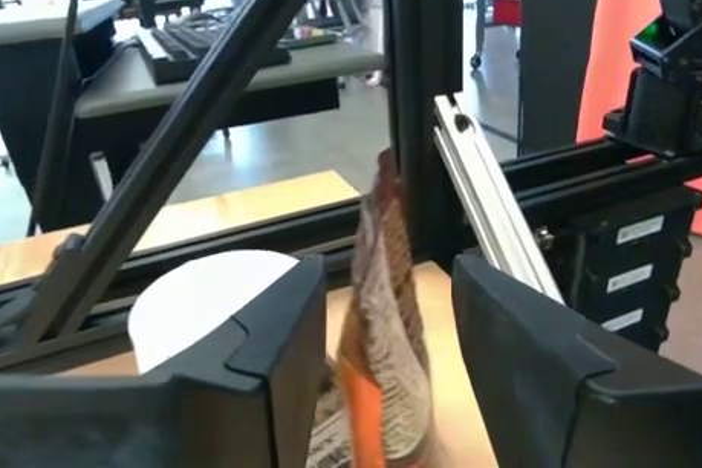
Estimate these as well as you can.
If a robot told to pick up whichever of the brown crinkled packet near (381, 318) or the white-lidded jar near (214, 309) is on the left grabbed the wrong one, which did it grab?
The brown crinkled packet.
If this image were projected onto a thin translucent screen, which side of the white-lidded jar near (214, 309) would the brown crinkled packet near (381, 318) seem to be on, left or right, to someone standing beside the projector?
Right.
